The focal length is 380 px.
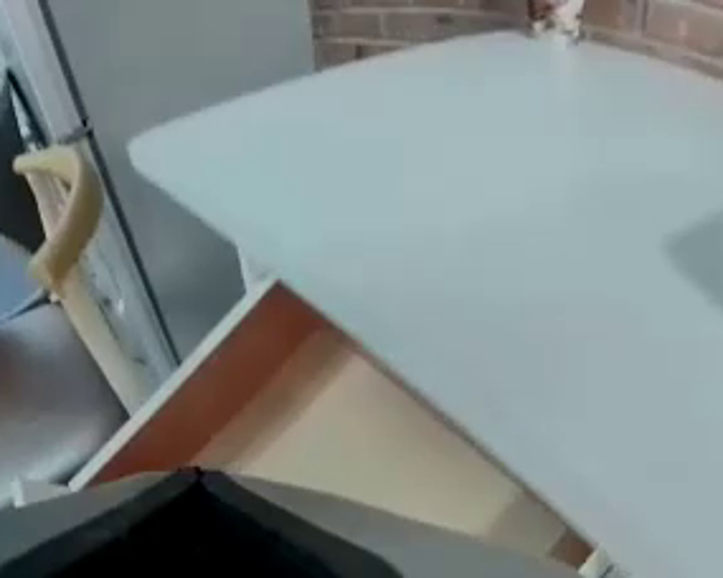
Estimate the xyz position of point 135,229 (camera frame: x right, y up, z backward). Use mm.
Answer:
(-373, 105, -565)

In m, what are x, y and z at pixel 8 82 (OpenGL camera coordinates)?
(-0.501, 0.335, -0.369)

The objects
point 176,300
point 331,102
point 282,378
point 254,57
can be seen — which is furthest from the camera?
point 176,300

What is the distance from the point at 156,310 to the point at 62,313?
7.98 inches

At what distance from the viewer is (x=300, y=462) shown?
0.305 meters

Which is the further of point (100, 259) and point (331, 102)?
point (100, 259)

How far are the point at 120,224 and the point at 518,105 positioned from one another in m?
0.572

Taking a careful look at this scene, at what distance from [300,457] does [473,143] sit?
26.0 centimetres

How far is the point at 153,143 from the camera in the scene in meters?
0.199

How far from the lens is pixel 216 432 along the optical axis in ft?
1.039

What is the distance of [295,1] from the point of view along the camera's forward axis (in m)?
0.614

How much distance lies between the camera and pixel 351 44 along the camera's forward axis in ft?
2.362

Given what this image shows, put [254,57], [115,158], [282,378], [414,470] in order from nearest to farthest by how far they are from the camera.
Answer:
[414,470], [282,378], [115,158], [254,57]

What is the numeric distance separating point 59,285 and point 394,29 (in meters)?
0.699

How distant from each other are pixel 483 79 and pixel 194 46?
0.462 metres

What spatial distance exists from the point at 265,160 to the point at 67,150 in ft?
1.103

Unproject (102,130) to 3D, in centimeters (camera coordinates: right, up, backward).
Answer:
(-36.0, 24.4, -44.7)

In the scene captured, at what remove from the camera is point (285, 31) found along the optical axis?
62.6 centimetres

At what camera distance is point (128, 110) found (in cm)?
46.6

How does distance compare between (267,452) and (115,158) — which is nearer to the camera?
(267,452)

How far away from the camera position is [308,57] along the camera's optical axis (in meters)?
0.694

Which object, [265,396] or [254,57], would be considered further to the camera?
[254,57]

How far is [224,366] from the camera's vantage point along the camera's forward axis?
0.968 feet
